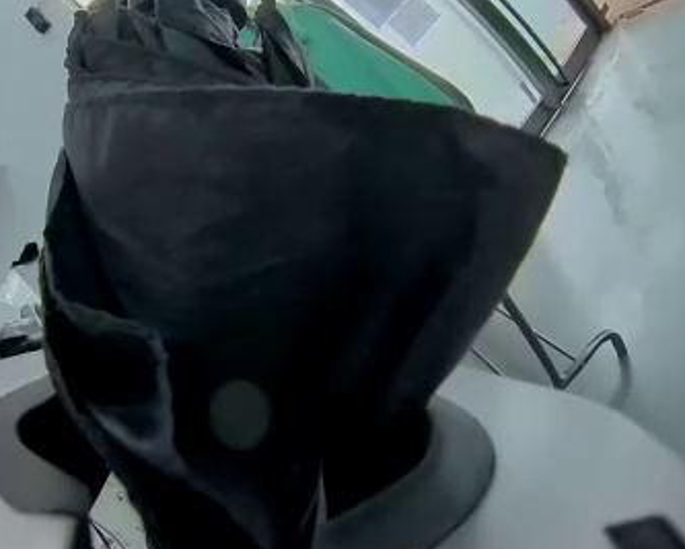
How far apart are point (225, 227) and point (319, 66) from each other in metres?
0.723

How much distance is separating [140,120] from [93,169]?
0.019 metres

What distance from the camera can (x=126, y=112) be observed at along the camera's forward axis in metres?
0.047

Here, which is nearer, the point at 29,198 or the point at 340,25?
the point at 340,25

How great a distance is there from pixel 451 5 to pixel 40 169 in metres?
2.833

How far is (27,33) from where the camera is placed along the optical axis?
81.9 centimetres

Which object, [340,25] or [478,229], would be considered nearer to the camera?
[478,229]

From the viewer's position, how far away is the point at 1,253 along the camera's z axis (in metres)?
1.242

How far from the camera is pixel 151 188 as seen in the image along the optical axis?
54mm

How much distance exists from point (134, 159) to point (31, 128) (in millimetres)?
2118

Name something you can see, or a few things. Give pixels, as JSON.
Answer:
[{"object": "black folded umbrella", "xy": [268, 186]}]

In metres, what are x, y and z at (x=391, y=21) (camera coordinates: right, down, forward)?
(0.423, -1.489, 1.580)

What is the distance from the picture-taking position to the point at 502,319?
1.279m

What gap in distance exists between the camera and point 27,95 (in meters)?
0.965

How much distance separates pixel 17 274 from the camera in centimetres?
100.6

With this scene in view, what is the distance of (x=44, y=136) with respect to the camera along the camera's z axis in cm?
108.3

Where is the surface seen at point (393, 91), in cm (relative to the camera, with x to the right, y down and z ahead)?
(14.6, -41.6, 67.7)
